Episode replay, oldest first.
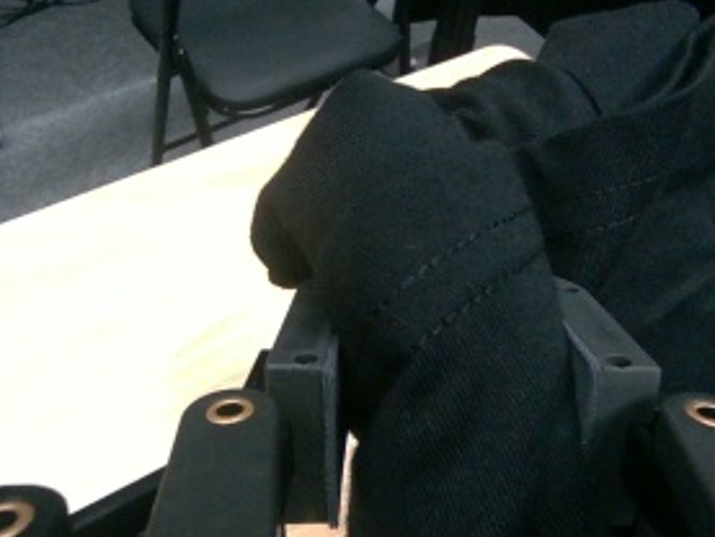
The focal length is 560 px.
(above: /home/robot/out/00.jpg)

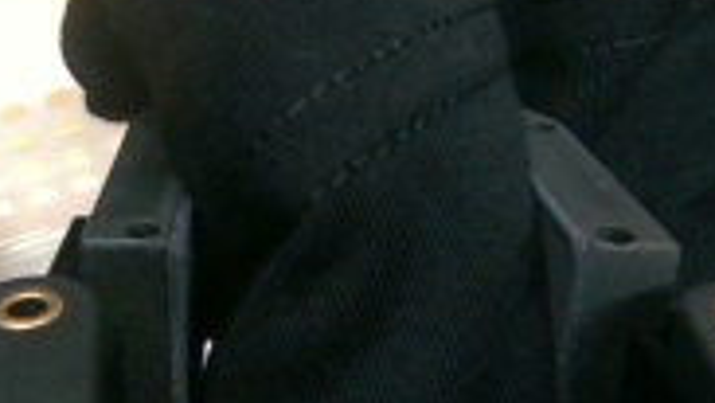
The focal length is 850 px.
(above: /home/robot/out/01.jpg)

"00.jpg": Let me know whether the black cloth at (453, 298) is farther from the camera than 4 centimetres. Yes.
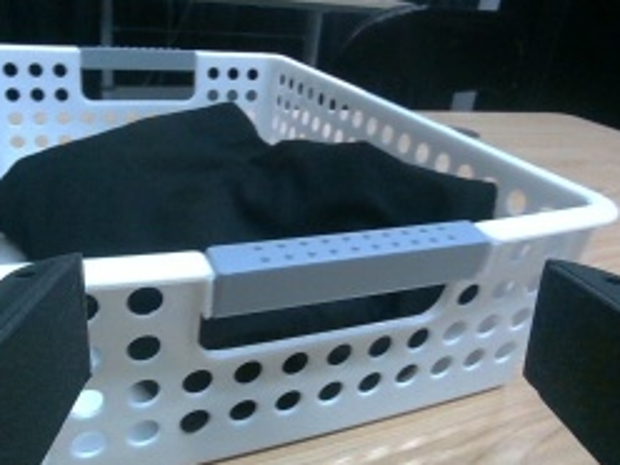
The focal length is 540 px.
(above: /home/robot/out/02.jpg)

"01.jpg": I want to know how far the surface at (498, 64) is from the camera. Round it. About 8 centimetres from the camera.
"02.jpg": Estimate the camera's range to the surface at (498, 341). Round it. About 20 centimetres from the camera.
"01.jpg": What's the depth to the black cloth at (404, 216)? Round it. Around 7 centimetres.
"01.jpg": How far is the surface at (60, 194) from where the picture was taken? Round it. That's 29 centimetres.
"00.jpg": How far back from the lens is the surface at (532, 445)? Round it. 6 centimetres or so.
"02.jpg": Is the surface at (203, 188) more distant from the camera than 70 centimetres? No.
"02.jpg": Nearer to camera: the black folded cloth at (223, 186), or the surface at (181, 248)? It's the surface at (181, 248).
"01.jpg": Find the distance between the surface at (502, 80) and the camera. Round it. Roughly 8 centimetres from the viewpoint.
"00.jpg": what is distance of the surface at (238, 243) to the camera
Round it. About 36 centimetres from the camera.
